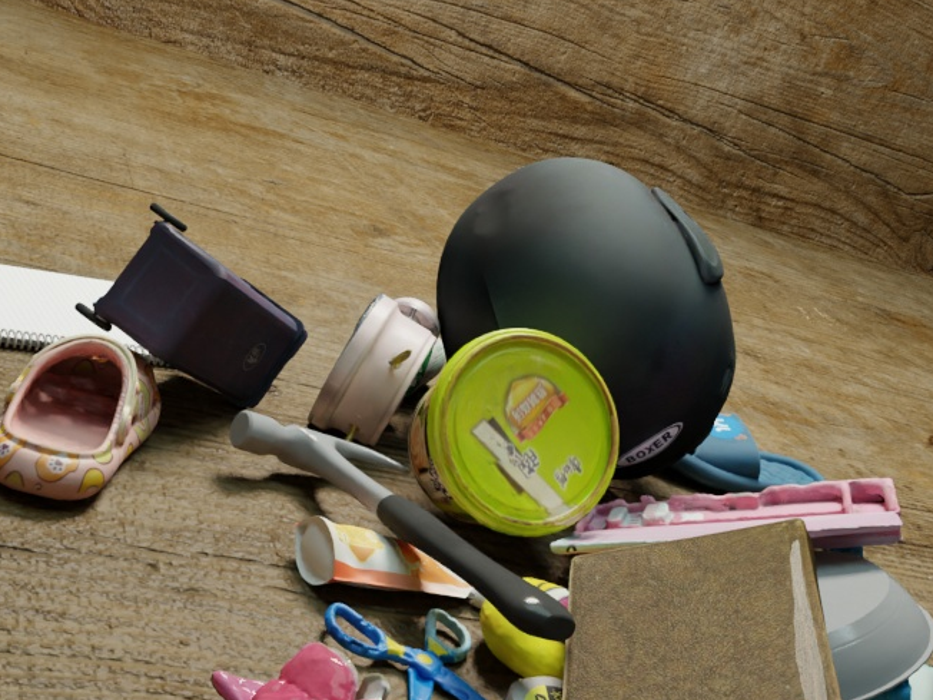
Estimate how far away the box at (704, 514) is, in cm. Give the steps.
Opposite edges: (553, 541), (901, 521)
Physical size: about 24.7 cm
Size in the image = sqrt((901 - 553)^2 + (541 - 521)^2) = 349 px
Focal length: about 1310 px
Distance = focal length * physical size / size in the image = 1310 * 24.7 / 349 = 92.7 cm
